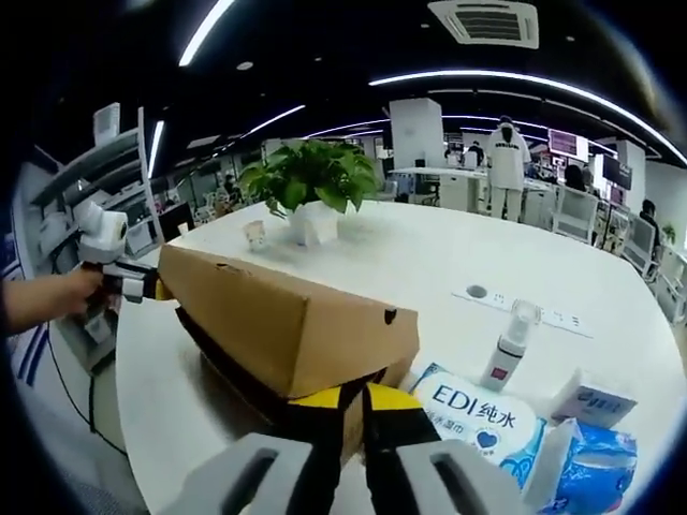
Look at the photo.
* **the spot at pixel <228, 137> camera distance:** 484.9 cm
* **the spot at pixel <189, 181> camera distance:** 477.1 cm
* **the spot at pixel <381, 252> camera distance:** 55.5 cm
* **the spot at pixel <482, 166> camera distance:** 410.4 cm
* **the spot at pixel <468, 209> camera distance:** 274.3 cm
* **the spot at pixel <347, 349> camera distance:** 9.8 cm
